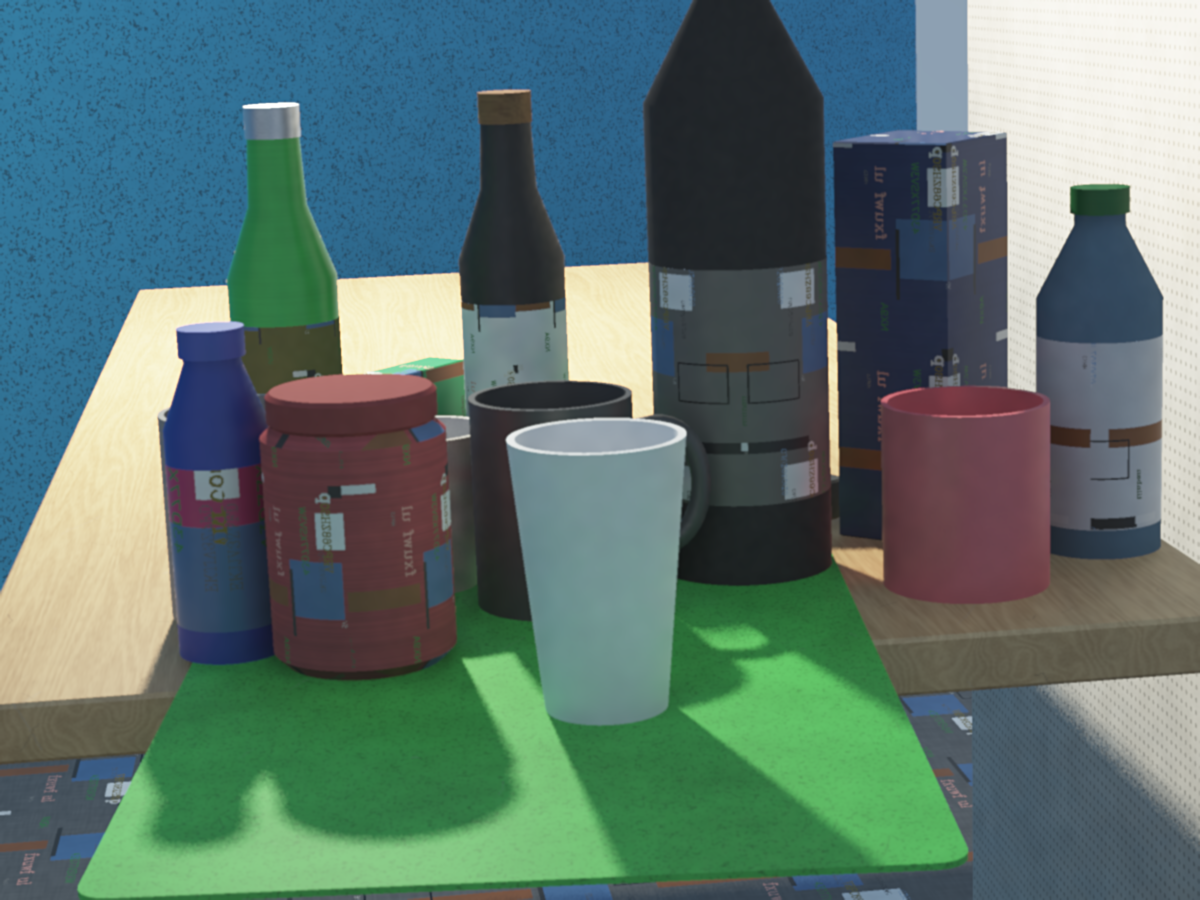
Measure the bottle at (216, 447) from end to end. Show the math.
Actual size ≈ 15.3 cm
Edge pixels: (213, 322), (222, 664)
Size in pixels = √((222 - 213)² + (664 - 322)²) = 342 px
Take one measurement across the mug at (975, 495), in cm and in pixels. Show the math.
Actual size ≈ 7.9 cm
Edge pixels: (882, 495), (1049, 495)
Size in pixels = 1049 - 882 = 167 px
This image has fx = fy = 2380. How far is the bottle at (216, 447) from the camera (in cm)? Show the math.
Distance = focal length × actual size / size in pixels = 2380 × 15.3 / 342 = 106.5 cm
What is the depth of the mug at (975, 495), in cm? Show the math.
Distance = focal length × actual size / size in pixels = 2380 × 7.9 / 167 = 112.6 cm
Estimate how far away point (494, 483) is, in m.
1.109
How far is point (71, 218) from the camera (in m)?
4.090
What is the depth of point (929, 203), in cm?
119.5
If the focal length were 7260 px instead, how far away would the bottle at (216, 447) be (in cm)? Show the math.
Distance = focal length × actual size / size in pixels = 7260 × 15.3 / 342 = 324.8 cm
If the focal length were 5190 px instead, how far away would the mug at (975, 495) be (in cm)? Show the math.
Distance = focal length × actual size / size in pixels = 5190 × 7.9 / 167 = 245.5 cm
